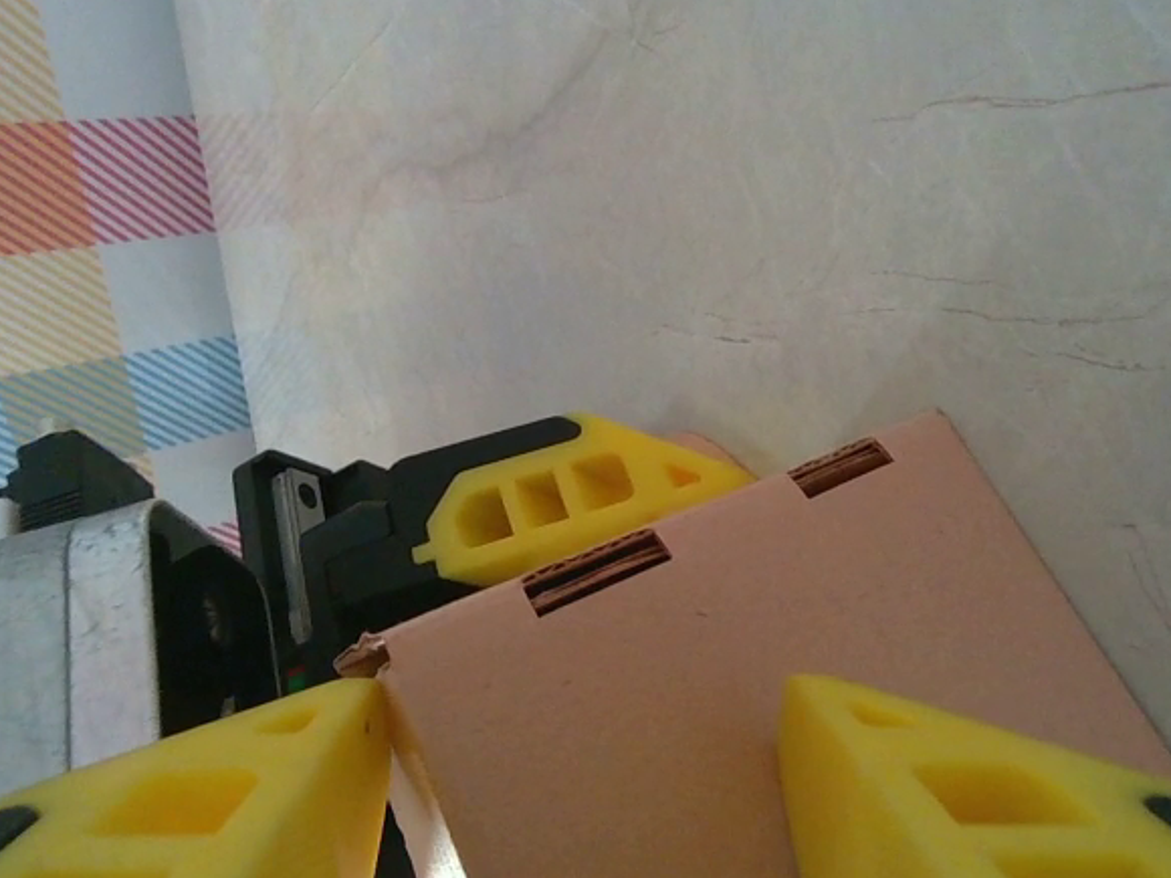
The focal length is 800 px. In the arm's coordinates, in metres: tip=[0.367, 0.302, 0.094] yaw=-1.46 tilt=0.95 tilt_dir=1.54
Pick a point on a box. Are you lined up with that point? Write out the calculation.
Box: pixel (586, 709)
Spot straight below the gripper: (582, 719)
Error right in the image ≈ 0.002 m
Error up in the image ≈ 0.003 m
Image right, in the arm's axes = (cos(yaw), sin(yaw)) = (cos(-1.46), sin(-1.46)) = (0.111, -0.994)
Image up, in the arm's axes = (-sin(yaw), cos(yaw)) = (0.994, 0.111)
Move = error right × image right + error up × image up = 0.002 × (0.111, -0.994) + 0.003 × (0.994, 0.111) = (0.003, -0.002) m
Goal = tip + move = (0.367, 0.302) + (0.003, -0.002) = (0.370, 0.300) m
Length of the move = √(0.003² + (-0.002)²) = 0.004 m
Lined up (within 0.02 m)? 0.004 < 0.02, so yes
